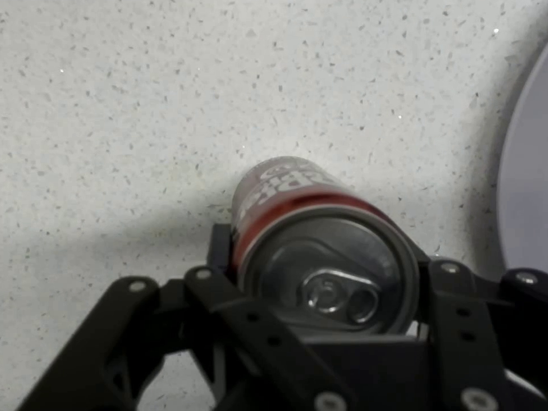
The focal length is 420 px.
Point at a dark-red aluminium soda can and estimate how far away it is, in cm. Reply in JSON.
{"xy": [325, 261], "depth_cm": 12.5}
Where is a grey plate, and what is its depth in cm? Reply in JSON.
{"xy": [543, 169], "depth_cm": 20.1}
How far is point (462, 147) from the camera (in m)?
0.207
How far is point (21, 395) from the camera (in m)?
0.275
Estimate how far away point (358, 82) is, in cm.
20.6
